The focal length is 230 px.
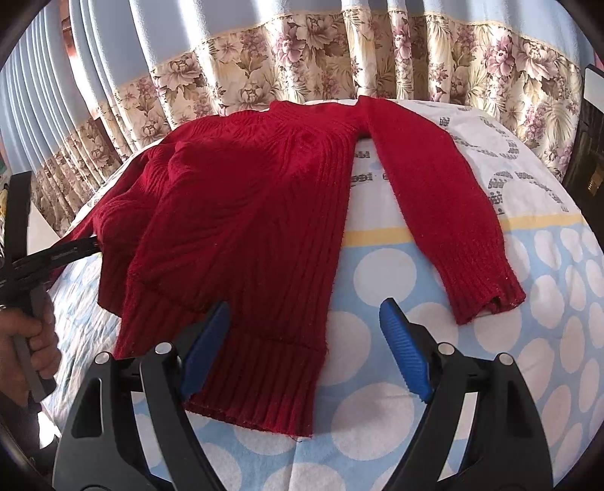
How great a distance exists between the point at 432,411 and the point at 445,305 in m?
0.112

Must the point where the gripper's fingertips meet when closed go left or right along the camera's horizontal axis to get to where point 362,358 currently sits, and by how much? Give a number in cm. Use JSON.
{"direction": "right", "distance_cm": 3.6}

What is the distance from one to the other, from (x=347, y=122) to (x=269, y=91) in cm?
48.5

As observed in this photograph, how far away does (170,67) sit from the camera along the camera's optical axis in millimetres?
540

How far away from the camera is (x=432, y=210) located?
0.184m

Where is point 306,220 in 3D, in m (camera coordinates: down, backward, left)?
(-0.018, -0.199, -0.004)

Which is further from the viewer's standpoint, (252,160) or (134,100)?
(134,100)

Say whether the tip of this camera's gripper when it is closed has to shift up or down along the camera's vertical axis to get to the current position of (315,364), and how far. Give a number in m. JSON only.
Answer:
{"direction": "down", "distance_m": 0.036}

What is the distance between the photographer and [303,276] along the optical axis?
6.50 inches

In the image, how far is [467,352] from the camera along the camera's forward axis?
0.360 ft

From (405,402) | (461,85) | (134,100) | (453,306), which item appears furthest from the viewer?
(134,100)

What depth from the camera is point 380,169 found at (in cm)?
24.9

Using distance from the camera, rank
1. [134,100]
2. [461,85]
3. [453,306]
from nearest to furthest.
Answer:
[453,306], [461,85], [134,100]

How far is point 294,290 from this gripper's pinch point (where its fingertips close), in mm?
30

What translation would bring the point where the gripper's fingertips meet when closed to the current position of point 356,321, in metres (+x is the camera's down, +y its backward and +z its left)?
(0.016, -0.016, -0.035)

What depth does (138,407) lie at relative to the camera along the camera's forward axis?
111 millimetres

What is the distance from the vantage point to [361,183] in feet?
0.781

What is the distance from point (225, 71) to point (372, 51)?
1.376 feet

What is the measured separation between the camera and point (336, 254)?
177 millimetres

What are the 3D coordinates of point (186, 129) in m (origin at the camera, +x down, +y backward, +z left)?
(-0.256, -0.440, 0.262)

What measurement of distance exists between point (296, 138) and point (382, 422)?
0.329 metres

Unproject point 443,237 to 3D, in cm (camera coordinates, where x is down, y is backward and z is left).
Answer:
(-0.4, -16.5, -11.5)

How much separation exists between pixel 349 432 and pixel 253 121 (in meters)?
0.475

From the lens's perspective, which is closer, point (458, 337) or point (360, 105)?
point (458, 337)

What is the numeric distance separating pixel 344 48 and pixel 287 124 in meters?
0.463

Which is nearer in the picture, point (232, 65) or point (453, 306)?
point (453, 306)

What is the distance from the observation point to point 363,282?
163mm
